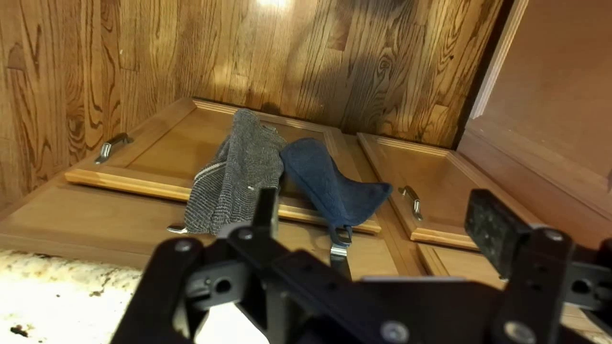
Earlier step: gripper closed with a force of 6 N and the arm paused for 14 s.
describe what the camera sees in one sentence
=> A gripper's black fingers are in front of wooden cabinets with a grey cloth and a dark blue cloth hanging on them, with a wood floor beyond and part of a speckled countertop at the lower left.
So is the blue towel at (x=329, y=186) further from the camera than 90 centimetres, would you say? (yes/no)
=> no
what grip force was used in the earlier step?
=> 6 N
The grey towel at (x=243, y=177) is how far from the camera? No need to be exact.
=> 51 centimetres
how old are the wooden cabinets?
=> Can't tell their age from a photo.
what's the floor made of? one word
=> Wood
